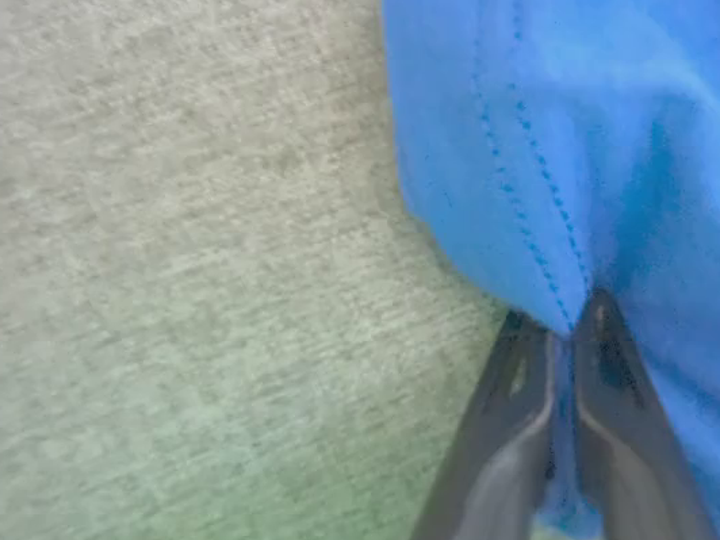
Question: What's the camera's distance to the spot at (194, 357)? Tell me briefly.
Answer: Estimated at 10.7 cm.

Question: what depth is the spot at (18, 23) at
Tell me briefly.
Answer: Approximately 11.1 cm.

Question: Could you tell me how far apart the spot at (376, 114) and the spot at (176, 356) really are? Tell me briefly.
Answer: It's about 4.6 cm.

Question: In this picture, how far from the camera is the spot at (303, 421)? Tell me briefly.
Answer: Approximately 10.6 cm.

Question: please estimate depth for the spot at (394, 421)
Tell me briefly.
Answer: I'd say 10.4 cm.

Question: Depth reading at the spot at (376, 114)? Tell me briefly.
Answer: Depth: 10.4 cm.

Question: What depth does the camera see the spot at (176, 356) at? Tell me briefly.
Answer: About 10.8 cm from the camera.

